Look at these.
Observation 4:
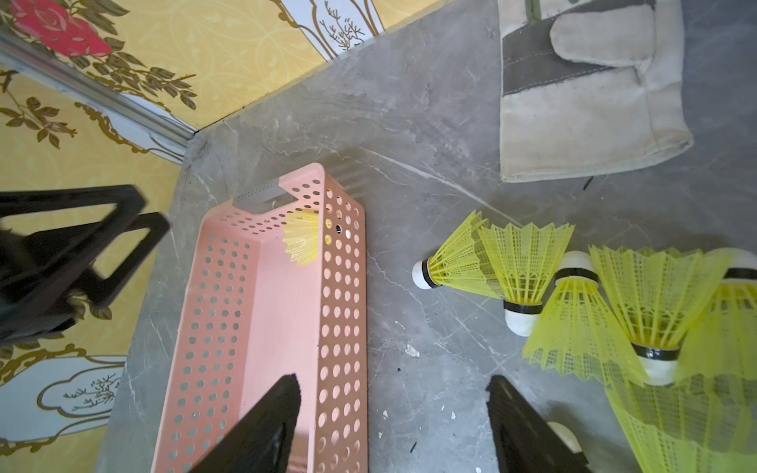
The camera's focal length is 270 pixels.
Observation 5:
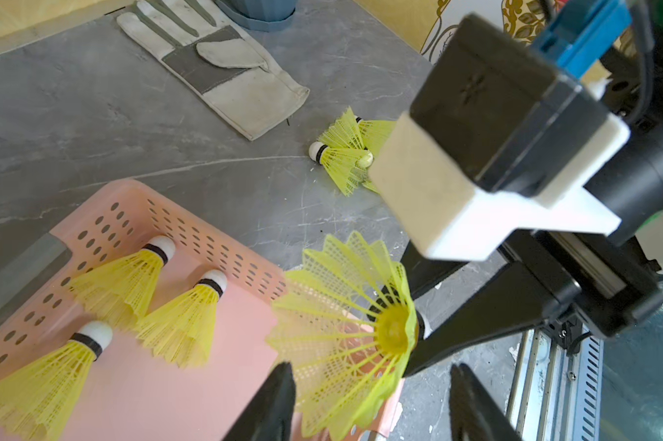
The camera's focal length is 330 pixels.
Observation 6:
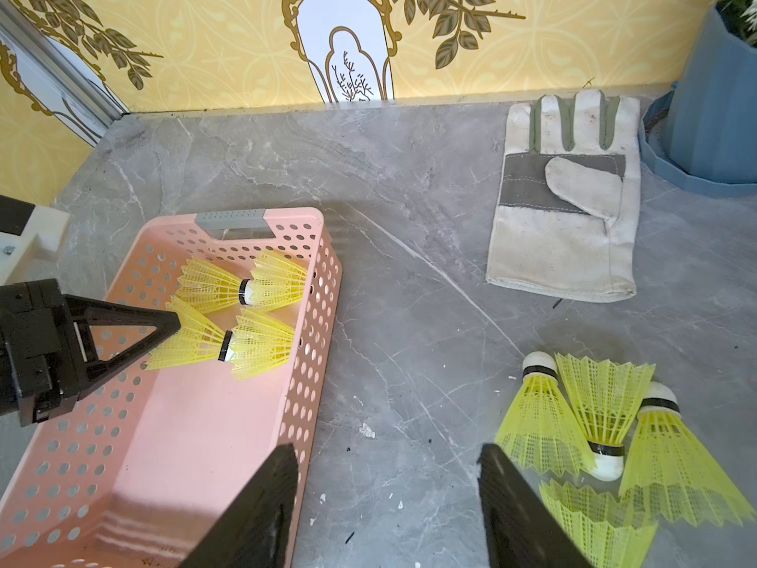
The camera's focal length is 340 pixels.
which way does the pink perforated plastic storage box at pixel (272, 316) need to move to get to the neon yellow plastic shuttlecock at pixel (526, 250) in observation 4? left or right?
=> right
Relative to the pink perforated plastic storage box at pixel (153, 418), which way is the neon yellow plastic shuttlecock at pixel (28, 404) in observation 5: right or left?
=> left
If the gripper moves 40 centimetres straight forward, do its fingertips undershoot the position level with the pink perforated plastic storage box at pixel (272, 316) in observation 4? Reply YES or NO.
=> NO
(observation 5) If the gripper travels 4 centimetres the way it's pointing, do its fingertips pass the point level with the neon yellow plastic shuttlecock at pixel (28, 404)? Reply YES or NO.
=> NO
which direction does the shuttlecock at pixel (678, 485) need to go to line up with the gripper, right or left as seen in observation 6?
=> left
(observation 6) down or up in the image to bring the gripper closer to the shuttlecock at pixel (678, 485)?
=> down
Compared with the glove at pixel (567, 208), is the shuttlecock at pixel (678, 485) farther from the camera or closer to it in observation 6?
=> closer
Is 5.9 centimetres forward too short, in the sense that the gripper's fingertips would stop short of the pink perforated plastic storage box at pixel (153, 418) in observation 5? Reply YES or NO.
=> YES
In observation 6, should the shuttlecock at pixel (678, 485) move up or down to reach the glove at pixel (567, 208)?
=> up
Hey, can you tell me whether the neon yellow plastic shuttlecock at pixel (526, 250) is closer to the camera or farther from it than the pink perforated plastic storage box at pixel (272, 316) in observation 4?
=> closer
